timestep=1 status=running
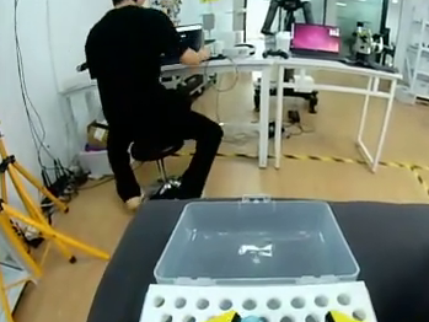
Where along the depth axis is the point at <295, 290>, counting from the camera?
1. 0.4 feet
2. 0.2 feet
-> 1
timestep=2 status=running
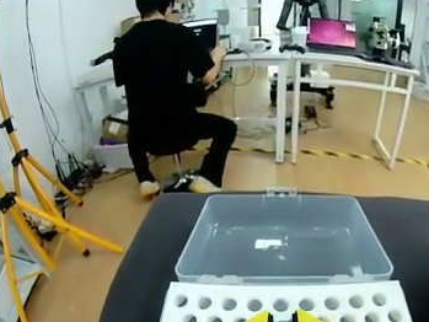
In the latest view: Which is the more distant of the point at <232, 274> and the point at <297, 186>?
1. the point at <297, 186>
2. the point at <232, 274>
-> 1
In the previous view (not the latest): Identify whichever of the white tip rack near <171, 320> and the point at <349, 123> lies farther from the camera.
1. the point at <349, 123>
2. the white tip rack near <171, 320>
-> 1
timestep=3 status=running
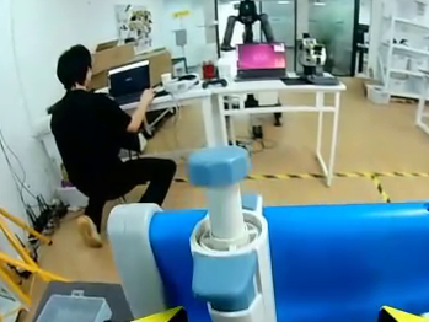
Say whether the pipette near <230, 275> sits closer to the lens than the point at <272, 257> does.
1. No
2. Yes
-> 2
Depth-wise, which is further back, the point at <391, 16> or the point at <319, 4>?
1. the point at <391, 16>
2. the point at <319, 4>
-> 2
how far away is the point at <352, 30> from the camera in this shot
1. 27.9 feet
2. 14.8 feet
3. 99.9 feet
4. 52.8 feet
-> 2
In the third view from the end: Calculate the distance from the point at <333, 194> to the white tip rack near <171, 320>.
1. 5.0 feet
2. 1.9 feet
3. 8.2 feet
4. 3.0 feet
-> 1
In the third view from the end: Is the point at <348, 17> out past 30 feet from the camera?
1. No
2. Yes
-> 1
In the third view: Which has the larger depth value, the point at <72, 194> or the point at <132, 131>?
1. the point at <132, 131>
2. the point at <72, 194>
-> 2
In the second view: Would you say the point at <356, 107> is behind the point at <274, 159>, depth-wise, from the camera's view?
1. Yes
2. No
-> 1
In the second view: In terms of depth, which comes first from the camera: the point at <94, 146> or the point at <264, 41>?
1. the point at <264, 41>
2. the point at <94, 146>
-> 1
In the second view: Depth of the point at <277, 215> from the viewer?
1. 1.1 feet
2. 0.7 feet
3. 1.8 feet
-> 2
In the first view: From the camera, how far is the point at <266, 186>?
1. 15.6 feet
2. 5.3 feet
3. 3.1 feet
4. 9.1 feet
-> 2
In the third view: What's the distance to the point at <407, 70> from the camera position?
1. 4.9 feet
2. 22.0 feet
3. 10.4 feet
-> 3
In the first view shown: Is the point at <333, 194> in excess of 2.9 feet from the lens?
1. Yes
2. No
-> 1
